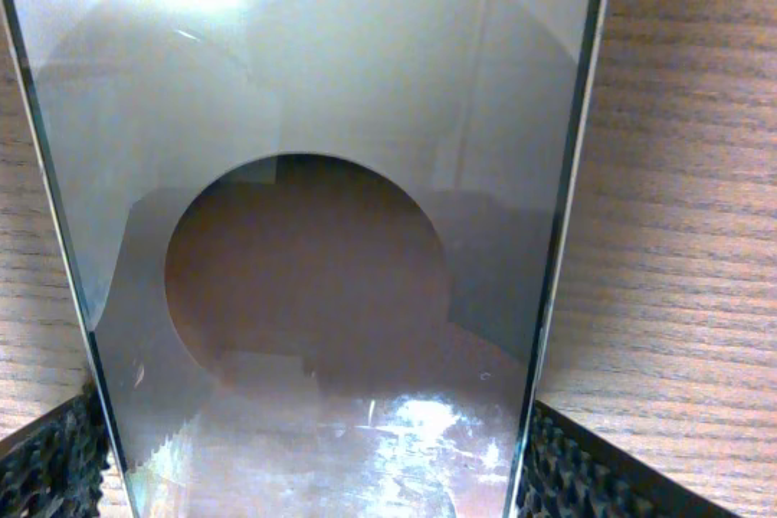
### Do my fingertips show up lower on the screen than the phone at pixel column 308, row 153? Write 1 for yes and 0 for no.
1

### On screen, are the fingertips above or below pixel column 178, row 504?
above

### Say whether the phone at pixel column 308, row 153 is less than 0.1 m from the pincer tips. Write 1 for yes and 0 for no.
1

